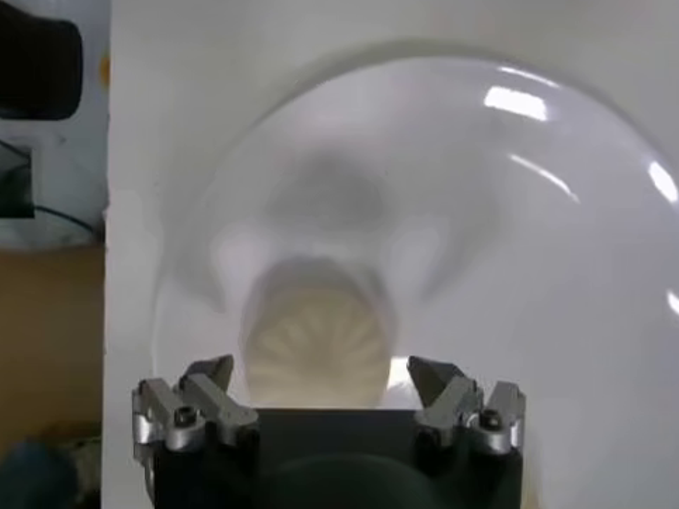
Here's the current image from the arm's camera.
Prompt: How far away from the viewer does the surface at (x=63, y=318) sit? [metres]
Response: Somewhere near 0.97 m.

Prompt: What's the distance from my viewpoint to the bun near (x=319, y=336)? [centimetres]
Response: The depth is 26 cm.

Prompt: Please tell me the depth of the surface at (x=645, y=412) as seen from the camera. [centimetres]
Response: 28 cm.

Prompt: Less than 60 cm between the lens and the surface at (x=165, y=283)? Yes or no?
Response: yes

